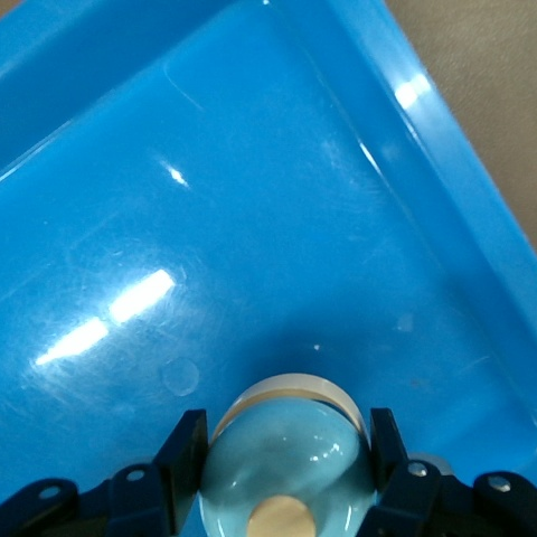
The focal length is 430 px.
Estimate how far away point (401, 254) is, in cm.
17.1
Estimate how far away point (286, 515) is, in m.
0.12
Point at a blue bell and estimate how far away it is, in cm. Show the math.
Location: (281, 452)
Opposite edges: (208, 455), (369, 455)
Size in pixels = 369 - 208 = 161 px
Physical size ≈ 5.1 cm
Distance = focal length × physical size / size in pixels = 430 × 5.1 / 161 = 13.6 cm
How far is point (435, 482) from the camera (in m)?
0.11
